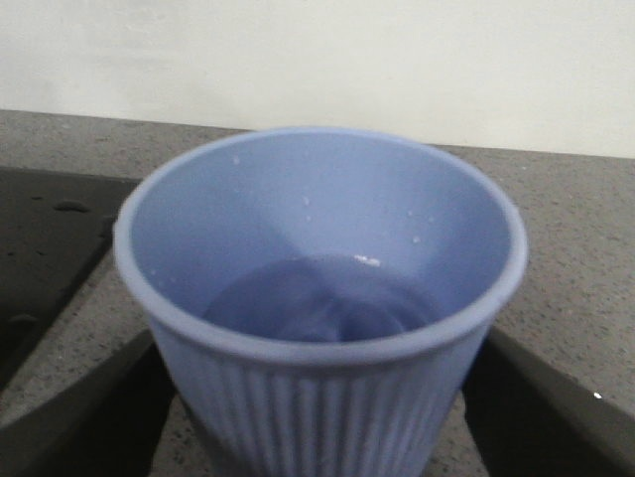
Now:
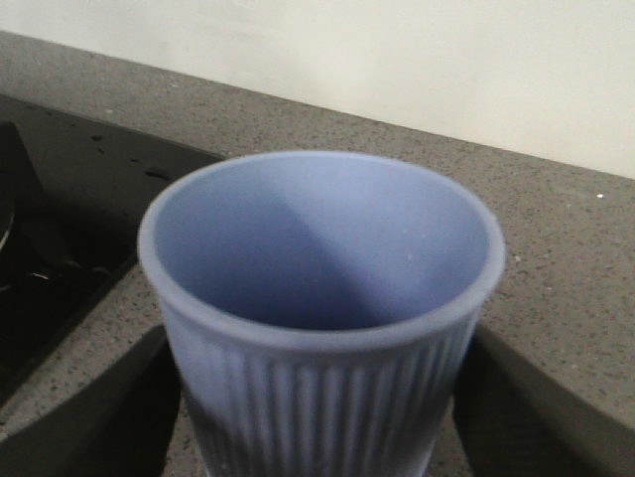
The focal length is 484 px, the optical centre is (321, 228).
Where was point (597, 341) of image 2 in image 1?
[577, 284]
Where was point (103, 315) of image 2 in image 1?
[38, 368]
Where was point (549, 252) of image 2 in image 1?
hidden
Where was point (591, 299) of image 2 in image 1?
[555, 250]
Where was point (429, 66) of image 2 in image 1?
[343, 71]
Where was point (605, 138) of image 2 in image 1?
[512, 119]
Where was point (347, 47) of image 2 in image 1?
[259, 62]
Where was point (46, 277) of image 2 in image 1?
out of view
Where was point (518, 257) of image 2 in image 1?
hidden
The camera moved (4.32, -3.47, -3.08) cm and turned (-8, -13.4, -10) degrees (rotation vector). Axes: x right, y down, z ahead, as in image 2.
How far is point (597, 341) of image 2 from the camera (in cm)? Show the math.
Match in image 1: (577, 284)
Lens distortion: small
Without the rotation = (577, 284) rotated by (8, 13.4, 10) degrees = (729, 281)
Disparity in x = 729 - 597 = 132 px
Pixels from centre = 729 - 321 = 408 px
Depth = (focal length × move right - pixels from centre × move ahead) / disparity = (484 × 4.32 - 408 × (-3.08)) / 132 = (2090.88 - (-1256.64)) / 132 = 3347.52 / 132 = 25.4 cm
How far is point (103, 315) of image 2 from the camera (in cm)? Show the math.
Match in image 1: (38, 368)
Lens distortion: small
Without the rotation = (38, 368) rotated by (8, 13.4, 10) degrees = (166, 252)
Disparity in x = 166 - 103 = 63 px
Pixels from centre = 166 - 321 = -155 px
Depth = (focal length × move right - pixels from centre × move ahead) / disparity = (484 × 4.32 - (-155) × (-3.08)) / 63 = (2090.88 - 477.4) / 63 = 1613.48 / 63 = 25.6 cm
